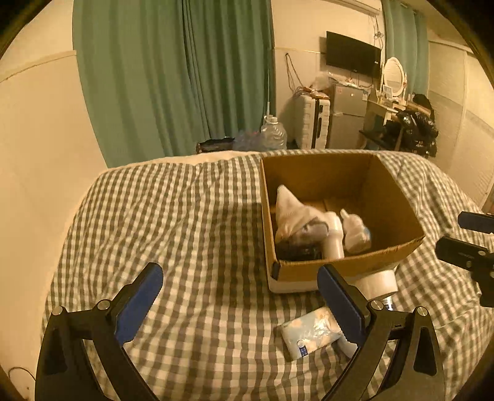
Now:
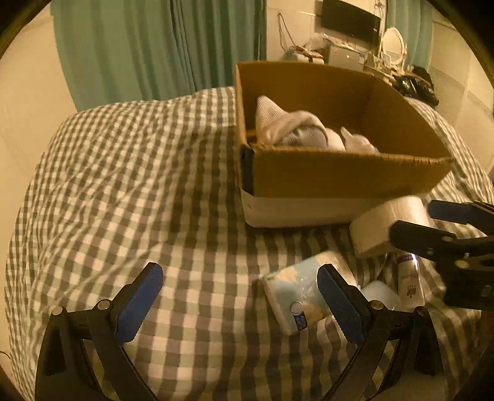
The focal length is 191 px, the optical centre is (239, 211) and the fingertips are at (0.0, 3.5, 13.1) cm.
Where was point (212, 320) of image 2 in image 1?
[249, 352]
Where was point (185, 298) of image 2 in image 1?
[233, 339]
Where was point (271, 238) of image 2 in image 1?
[286, 299]
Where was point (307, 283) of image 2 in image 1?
[308, 328]
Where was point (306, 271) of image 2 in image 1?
[307, 320]
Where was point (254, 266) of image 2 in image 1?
[274, 318]
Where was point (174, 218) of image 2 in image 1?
[219, 286]
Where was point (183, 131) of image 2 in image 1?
[215, 207]
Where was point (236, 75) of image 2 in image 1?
[261, 166]
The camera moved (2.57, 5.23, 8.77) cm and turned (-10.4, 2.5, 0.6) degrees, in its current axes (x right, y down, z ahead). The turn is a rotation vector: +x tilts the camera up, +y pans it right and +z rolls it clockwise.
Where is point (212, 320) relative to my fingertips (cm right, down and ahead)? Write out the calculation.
Match in image 1: (249, 352)
Lens distortion: too large to triangulate
Depth by eye ≈ 12.5 cm
Right of the camera ≈ -2.0 cm
Down from the camera ≈ 8.2 cm
From the fingertips = (right, down, depth) − fingertips = (-2.0, 8.2, 12.5) − (0.0, 3.5, 13.1) = (-2.0, 4.7, -0.6) cm
Is that point where the fingertips would close? no
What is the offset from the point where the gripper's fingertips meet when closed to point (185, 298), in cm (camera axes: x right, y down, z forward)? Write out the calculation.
Match in image 1: (233, 339)
Lens distortion: too large to triangulate
Depth by eye ≈ 13.0 cm
Right of the camera ≈ -4.0 cm
Down from the camera ≈ 6.6 cm
From the fingertips = (right, down, depth) − fingertips = (-4.0, 6.6, 13.0) − (0.0, 3.5, 13.1) = (-4.0, 3.1, -0.1) cm
Is that point where the fingertips would close? no
